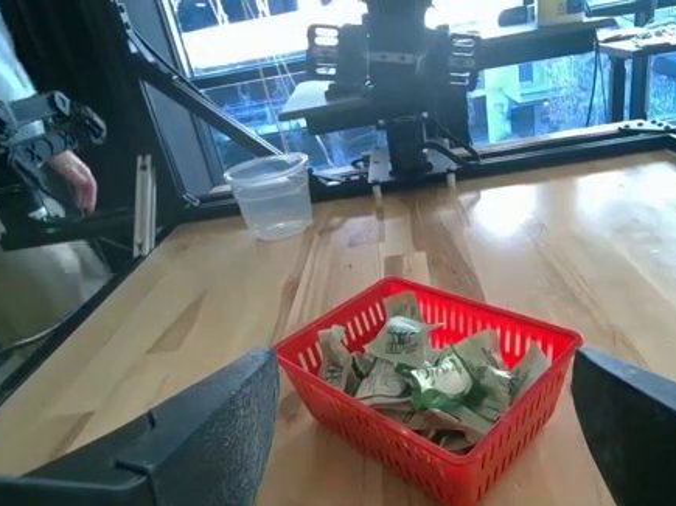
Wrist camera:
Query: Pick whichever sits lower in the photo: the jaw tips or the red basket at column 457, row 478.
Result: The red basket at column 457, row 478 is lower in the photo.
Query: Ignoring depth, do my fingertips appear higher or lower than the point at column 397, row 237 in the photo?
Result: The fingertips are lower in the photo.
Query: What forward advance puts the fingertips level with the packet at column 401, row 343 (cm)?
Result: Close to 20.2 cm.
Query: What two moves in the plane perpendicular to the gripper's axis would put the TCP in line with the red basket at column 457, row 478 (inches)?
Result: The gripper should go 0.9 in right and 4.3 in down.
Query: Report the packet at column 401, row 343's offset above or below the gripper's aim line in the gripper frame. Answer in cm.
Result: For the arm to point straight at the packet at column 401, row 343, its up/down shift in the tool frame is 10.0 cm down.
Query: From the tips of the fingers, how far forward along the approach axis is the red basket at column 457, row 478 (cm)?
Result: It's 8.8 cm.
